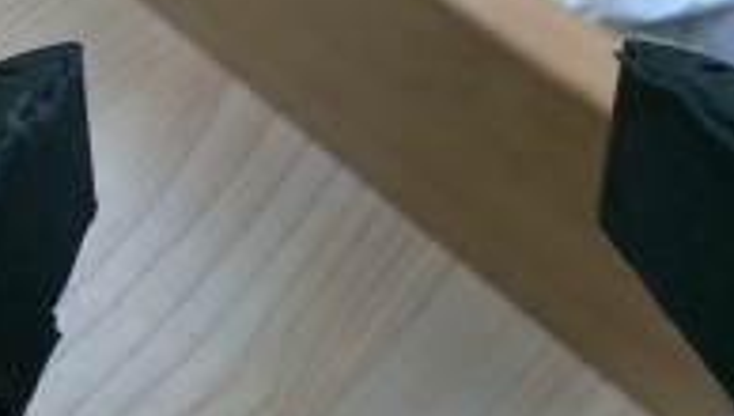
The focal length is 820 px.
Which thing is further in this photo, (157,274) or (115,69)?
(115,69)

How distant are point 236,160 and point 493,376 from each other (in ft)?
0.245

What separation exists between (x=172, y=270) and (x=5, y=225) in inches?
4.12

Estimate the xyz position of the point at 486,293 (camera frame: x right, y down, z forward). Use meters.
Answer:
(0.026, 0.018, 0.185)

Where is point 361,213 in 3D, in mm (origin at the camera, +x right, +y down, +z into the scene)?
(-2, 1, 191)

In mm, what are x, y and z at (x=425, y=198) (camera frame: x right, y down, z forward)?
(12, -2, 177)

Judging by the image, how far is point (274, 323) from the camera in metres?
0.179

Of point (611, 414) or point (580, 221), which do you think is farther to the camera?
point (611, 414)

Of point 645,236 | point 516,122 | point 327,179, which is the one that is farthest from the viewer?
point 327,179

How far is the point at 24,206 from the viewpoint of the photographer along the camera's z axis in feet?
0.268

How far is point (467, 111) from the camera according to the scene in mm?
144

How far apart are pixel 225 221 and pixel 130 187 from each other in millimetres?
24

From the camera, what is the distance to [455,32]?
13.1 centimetres

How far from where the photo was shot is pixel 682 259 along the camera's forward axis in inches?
3.57

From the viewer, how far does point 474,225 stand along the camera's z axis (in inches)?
6.72

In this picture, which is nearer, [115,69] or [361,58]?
[361,58]

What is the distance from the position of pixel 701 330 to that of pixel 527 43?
53 mm

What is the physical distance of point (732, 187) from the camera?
81 millimetres

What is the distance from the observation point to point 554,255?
0.159m

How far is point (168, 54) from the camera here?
204mm

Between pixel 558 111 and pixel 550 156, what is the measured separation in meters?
0.012

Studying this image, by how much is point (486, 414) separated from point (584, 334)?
26 mm

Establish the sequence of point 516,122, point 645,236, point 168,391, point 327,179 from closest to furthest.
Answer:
point 645,236
point 516,122
point 168,391
point 327,179
